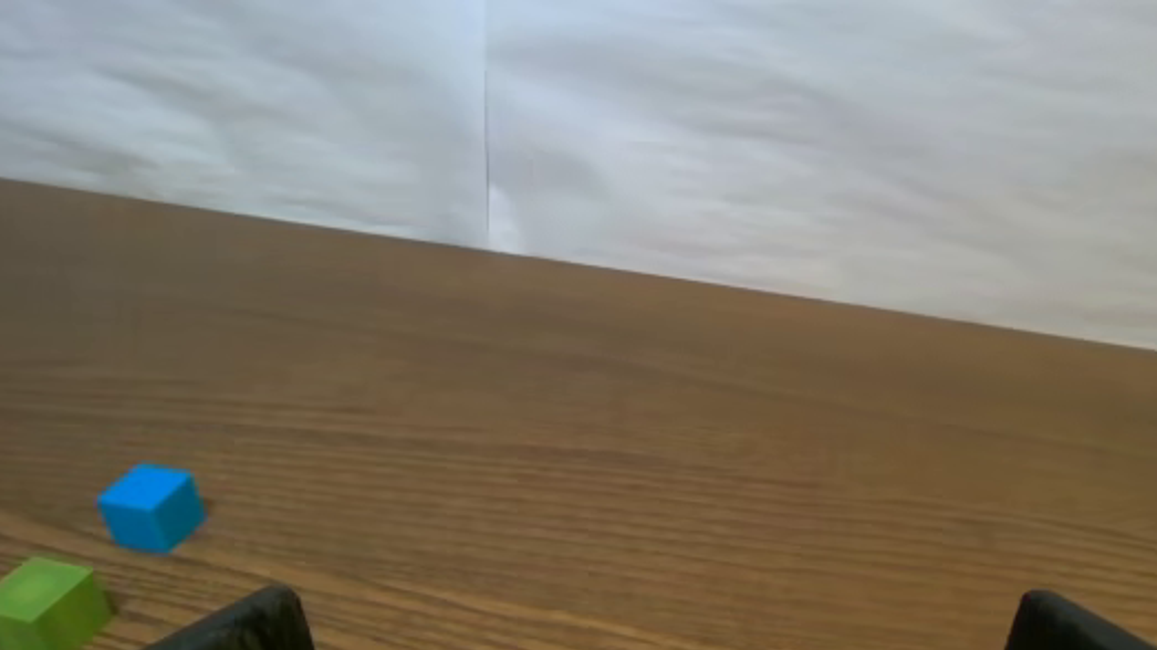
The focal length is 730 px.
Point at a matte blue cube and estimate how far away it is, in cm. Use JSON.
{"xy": [151, 505], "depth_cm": 31.2}
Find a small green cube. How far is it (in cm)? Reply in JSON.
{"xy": [43, 611], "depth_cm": 25.9}
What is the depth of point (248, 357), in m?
0.466
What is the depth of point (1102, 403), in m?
0.522
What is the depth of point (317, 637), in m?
0.294
